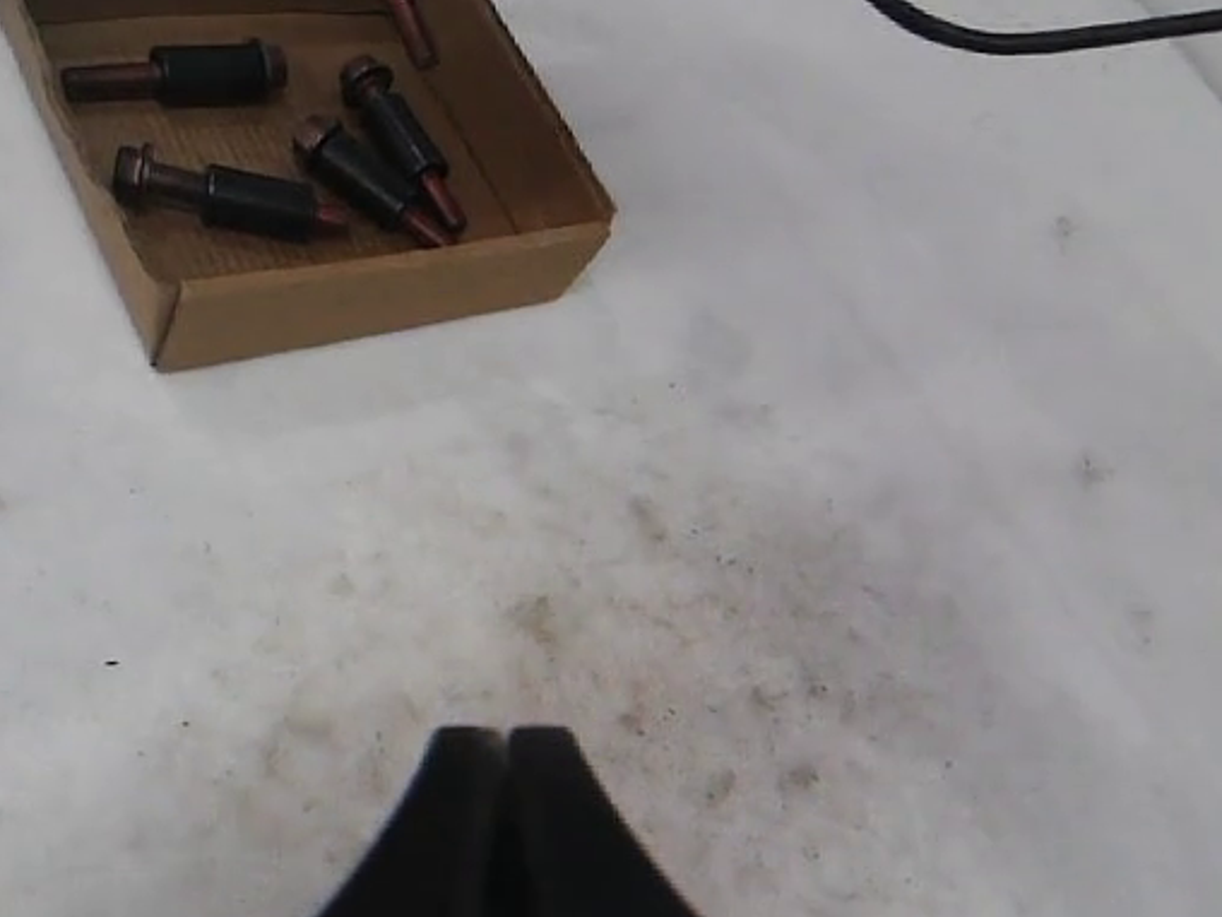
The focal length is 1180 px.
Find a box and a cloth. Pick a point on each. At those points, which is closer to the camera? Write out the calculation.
Box: pixel (381, 292), depth ≈ 35.9 cm
Cloth: pixel (859, 561), depth ≈ 41.1 cm
Comparison: 35.9 < 41.1
Closer to the camera: box
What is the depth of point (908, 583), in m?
0.415
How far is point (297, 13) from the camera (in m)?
0.450
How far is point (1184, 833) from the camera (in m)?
0.401
